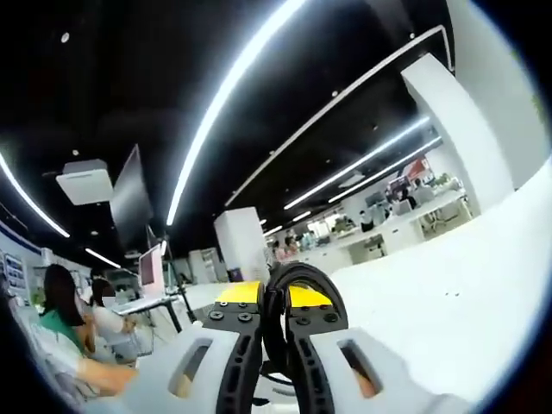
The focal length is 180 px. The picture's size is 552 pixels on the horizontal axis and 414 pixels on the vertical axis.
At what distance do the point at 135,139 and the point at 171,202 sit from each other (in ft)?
6.591

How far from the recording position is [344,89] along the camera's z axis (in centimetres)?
211.3

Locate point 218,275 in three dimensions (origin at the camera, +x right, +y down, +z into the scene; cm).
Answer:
(-167.9, 206.8, 500.0)

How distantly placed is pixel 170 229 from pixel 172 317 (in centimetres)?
508.8

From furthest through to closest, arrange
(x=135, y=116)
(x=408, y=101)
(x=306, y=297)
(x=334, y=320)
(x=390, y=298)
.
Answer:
(x=408, y=101) > (x=135, y=116) > (x=390, y=298) > (x=306, y=297) > (x=334, y=320)

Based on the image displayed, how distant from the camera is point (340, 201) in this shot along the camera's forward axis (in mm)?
4932

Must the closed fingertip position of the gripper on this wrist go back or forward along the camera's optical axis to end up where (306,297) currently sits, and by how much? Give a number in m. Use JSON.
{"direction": "back", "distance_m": 0.041}

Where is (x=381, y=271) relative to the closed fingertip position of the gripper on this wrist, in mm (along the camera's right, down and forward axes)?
(457, 230, 539)

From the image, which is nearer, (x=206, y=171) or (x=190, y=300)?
(x=190, y=300)

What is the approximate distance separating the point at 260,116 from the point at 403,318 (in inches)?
108.24

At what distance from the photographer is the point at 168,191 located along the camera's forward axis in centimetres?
342.1

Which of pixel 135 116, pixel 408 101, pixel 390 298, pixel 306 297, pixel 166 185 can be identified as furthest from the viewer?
pixel 166 185

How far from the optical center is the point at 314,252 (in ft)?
10.042

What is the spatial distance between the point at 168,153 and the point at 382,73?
3549 millimetres

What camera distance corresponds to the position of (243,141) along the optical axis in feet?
9.442

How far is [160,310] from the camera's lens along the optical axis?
133.1 cm

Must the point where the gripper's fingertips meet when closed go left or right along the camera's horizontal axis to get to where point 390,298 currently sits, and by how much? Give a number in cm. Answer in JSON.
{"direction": "right", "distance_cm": 31.2}

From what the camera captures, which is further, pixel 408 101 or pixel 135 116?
pixel 408 101

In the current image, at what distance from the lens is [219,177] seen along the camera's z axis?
3617mm

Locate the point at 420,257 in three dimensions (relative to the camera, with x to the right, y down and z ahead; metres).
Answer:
(0.595, 0.209, 0.547)

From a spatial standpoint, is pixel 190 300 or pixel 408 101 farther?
pixel 408 101

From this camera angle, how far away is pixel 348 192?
15.587ft

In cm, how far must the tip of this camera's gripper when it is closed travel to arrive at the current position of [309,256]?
296.5

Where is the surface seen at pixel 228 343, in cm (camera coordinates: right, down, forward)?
(-1.7, 5.2, 5.3)

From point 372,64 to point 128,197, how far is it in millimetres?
2994

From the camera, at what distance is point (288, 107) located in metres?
2.413

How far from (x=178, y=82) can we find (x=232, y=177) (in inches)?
93.97
